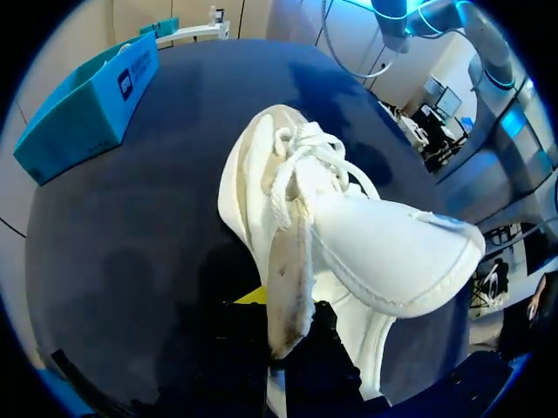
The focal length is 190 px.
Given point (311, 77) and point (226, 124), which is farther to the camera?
point (311, 77)

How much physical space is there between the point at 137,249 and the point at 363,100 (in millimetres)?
582

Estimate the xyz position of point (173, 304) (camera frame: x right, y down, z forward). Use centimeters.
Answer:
(-10.7, 9.4, 15.2)

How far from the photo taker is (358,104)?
0.381 metres

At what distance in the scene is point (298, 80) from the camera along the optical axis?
1.217 feet

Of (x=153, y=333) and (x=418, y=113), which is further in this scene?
(x=418, y=113)

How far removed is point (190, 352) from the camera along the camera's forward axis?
5.27 inches

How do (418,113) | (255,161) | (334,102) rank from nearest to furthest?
(255,161), (334,102), (418,113)

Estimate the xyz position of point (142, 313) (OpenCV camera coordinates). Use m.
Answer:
(-0.145, 0.108, 0.138)

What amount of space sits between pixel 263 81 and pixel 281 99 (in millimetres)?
88

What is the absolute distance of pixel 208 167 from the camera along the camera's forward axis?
22.3 cm

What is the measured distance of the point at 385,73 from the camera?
4.900 feet

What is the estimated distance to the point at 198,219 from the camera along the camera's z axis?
19.4 cm

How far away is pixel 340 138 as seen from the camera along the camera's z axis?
0.968ft

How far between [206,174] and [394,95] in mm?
2845

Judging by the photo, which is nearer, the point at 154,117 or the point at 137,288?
the point at 137,288

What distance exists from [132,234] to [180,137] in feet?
0.519

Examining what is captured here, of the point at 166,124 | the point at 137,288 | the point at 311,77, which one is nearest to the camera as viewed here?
the point at 137,288

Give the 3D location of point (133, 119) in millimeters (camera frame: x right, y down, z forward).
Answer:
(-273, -180, 238)

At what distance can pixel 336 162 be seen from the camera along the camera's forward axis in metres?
0.124

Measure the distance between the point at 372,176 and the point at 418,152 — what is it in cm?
224.9

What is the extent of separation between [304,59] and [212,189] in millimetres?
588

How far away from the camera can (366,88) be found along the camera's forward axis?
1776 millimetres
